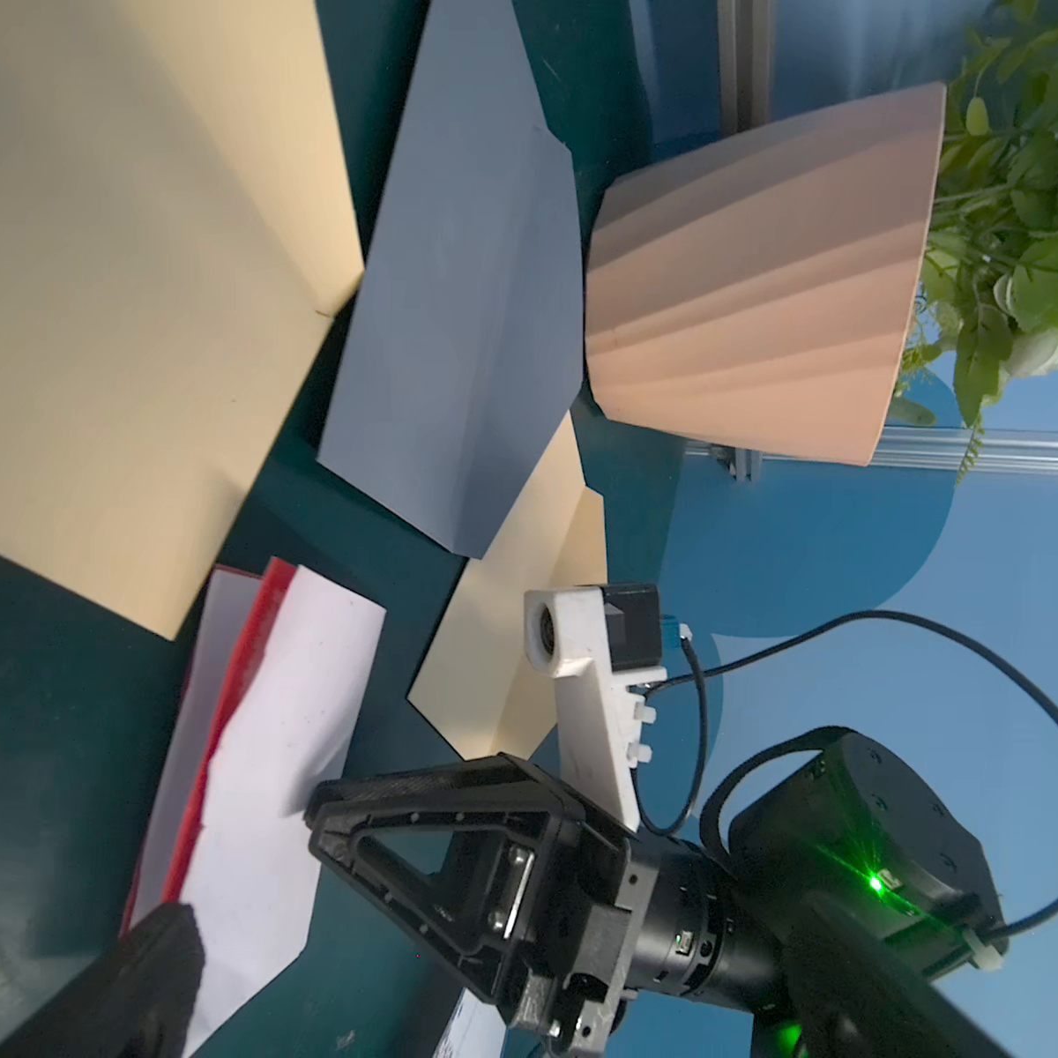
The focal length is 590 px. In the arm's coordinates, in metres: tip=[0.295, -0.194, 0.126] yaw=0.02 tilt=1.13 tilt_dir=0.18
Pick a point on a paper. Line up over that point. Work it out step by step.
Paper: pixel (461, 361)
Spot straight below the gripper: (74, 727)
Error right in the picture ~ 0.172 m
Error up in the picture ~ 0.076 m
Picture right, in the arm's axes = (cos(yaw), sin(yaw)) = (cos(0.02), sin(0.02)) = (1.000, 0.020)
Picture up, in the arm's axes = (-sin(yaw), cos(yaw)) = (-0.020, 1.000)
Move = error right * picture right + error up * picture up = 0.172 * (1.000, 0.020) + 0.076 * (-0.020, 1.000) = (0.170, 0.079) m
Target = tip + move = (0.295, -0.194) + (0.170, 0.079) = (0.465, -0.115) m
Distance to move = sqrt(0.170**2 + 0.079**2) = 0.187 m
Lined up already (within 0.02 m)? 0.187 >= 0.02, so no
